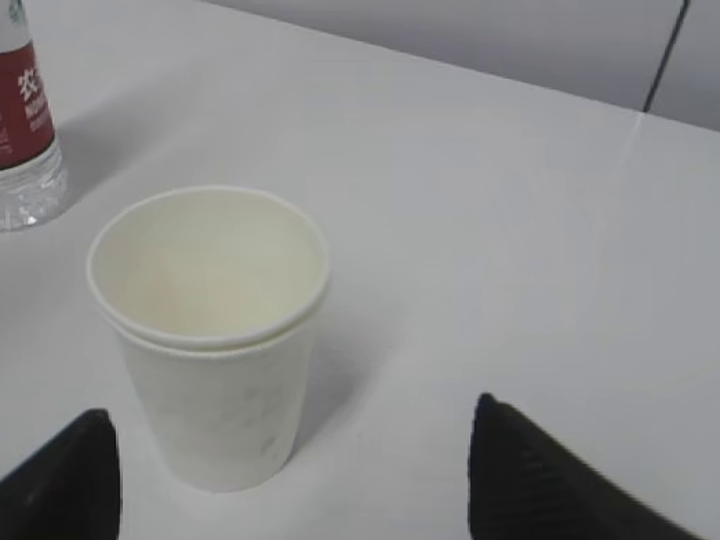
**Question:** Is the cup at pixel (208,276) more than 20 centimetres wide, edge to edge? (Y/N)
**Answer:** N

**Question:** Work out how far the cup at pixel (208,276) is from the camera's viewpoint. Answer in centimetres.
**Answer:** 24.0

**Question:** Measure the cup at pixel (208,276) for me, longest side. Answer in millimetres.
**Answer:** 102

